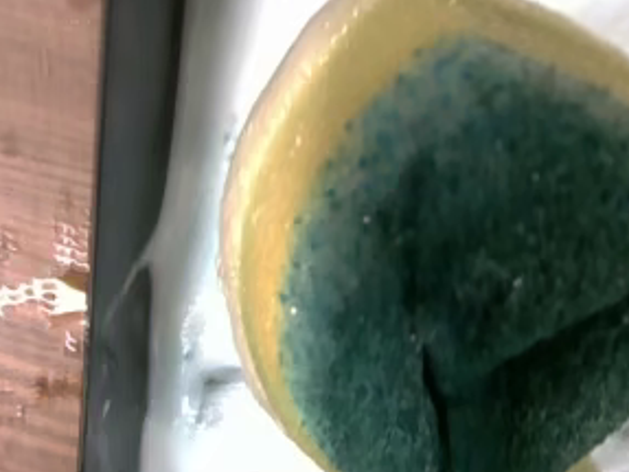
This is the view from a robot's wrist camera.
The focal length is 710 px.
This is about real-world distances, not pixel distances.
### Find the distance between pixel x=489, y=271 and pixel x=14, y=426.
A straight line from pixel x=489, y=271 to pixel x=14, y=426 would be 18.9 centimeters long.

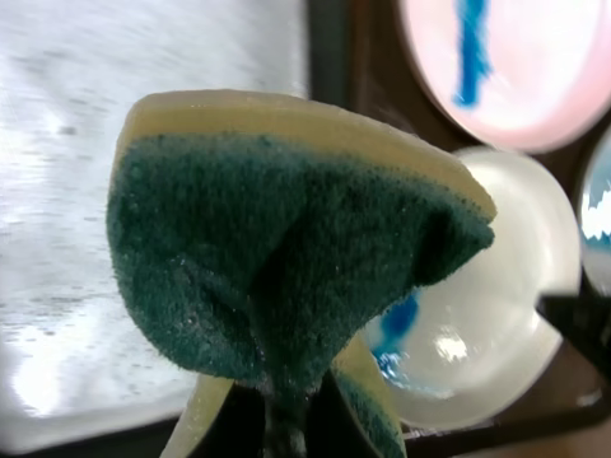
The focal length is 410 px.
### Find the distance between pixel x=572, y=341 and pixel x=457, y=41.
A straight line from pixel x=572, y=341 to pixel x=457, y=41 would be 21.5 centimeters long.

